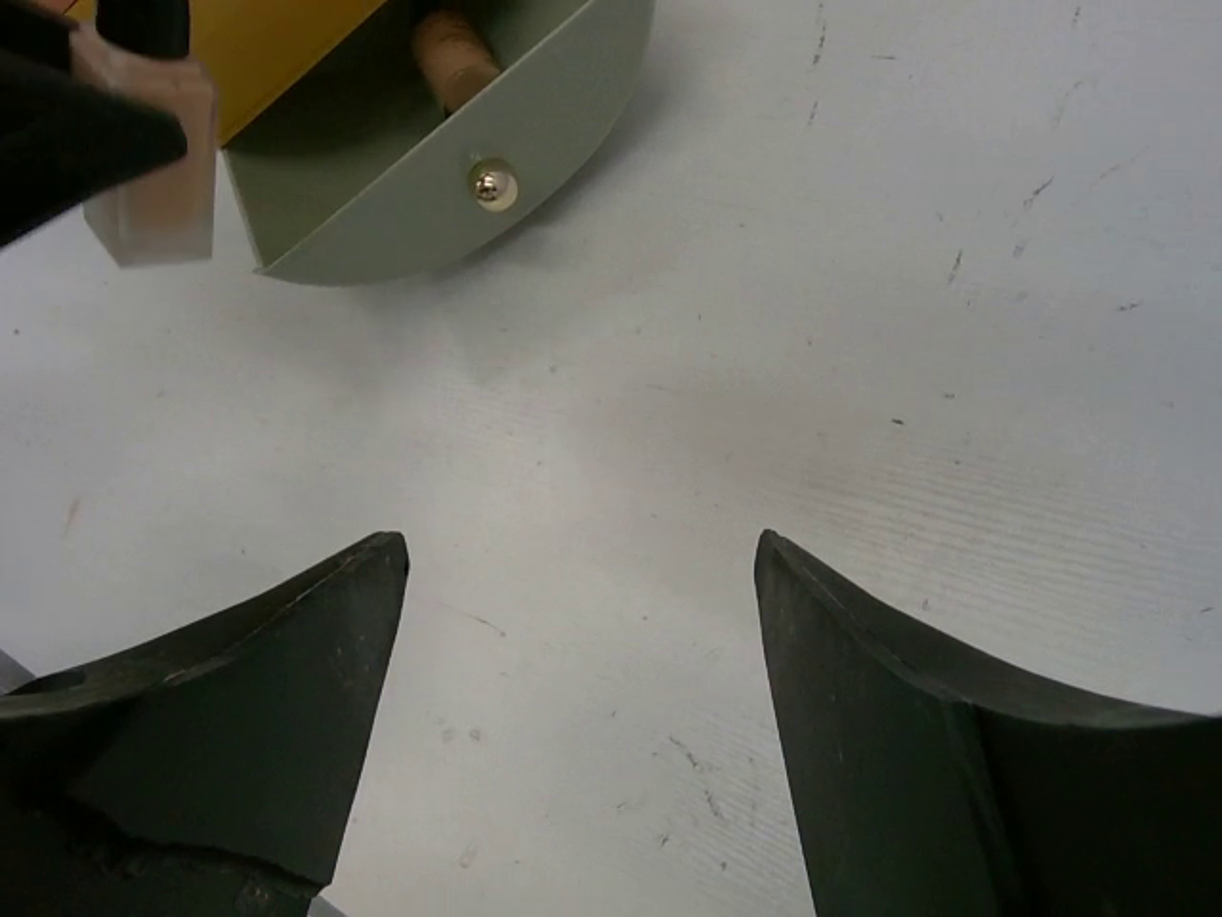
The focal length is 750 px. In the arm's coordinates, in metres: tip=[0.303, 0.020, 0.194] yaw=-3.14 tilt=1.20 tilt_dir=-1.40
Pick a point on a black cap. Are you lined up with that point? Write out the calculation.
Black cap: at (149, 39)
Spot straight below the gripper: (767, 620)
Offset right in the image ≈ -0.131 m
Offset up in the image ≈ 0.155 m
Image right, in the arm's axes = (cos(yaw), sin(yaw)) = (cos(-3.14), sin(-3.14)) = (-1.000, -0.002)
Image up, in the arm's axes = (-sin(yaw), cos(yaw)) = (0.002, -1.000)
Move = offset right * image right + offset up * image up = -0.131 * (-1.000, -0.002) + 0.155 * (0.002, -1.000) = (0.131, -0.155) m
Goal = tip + move = (0.303, 0.020) + (0.131, -0.155) = (0.434, -0.135) m
Length of the move = sqrt(0.131^2 + (-0.155)^2) = 0.203 m
Lined up (within 0.02 m)? 0.203 >= 0.02, so no
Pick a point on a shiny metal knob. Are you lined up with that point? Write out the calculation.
Shiny metal knob: at (493, 182)
Spot straight below the gripper: (767, 620)
Offset right in the image ≈ -0.099 m
Offset up in the image ≈ 0.190 m
Image right, in the arm's axes = (cos(yaw), sin(yaw)) = (cos(-3.14), sin(-3.14)) = (-1.000, -0.002)
Image up, in the arm's axes = (-sin(yaw), cos(yaw)) = (0.002, -1.000)
Move = offset right * image right + offset up * image up = -0.099 * (-1.000, -0.002) + 0.190 * (0.002, -1.000) = (0.099, -0.190) m
Goal = tip + move = (0.303, 0.020) + (0.099, -0.190) = (0.402, -0.170) m
Length of the move = sqrt(0.099^2 + (-0.190)^2) = 0.214 m
Lined up (within 0.02 m)? 0.214 >= 0.02, so no
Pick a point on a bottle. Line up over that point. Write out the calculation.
Bottle: at (149, 220)
Spot straight below the gripper: (767, 620)
Offset right in the image ≈ -0.162 m
Offset up in the image ≈ 0.120 m
Image right, in the arm's axes = (cos(yaw), sin(yaw)) = (cos(-3.14), sin(-3.14)) = (-1.000, -0.002)
Image up, in the arm's axes = (-sin(yaw), cos(yaw)) = (0.002, -1.000)
Move = offset right * image right + offset up * image up = -0.162 * (-1.000, -0.002) + 0.120 * (0.002, -1.000) = (0.162, -0.120) m
Goal = tip + move = (0.303, 0.020) + (0.162, -0.120) = (0.465, -0.100) m
Length of the move = sqrt(0.162^2 + (-0.120)^2) = 0.202 m
Lined up already (within 0.02 m)? 0.202 >= 0.02, so no
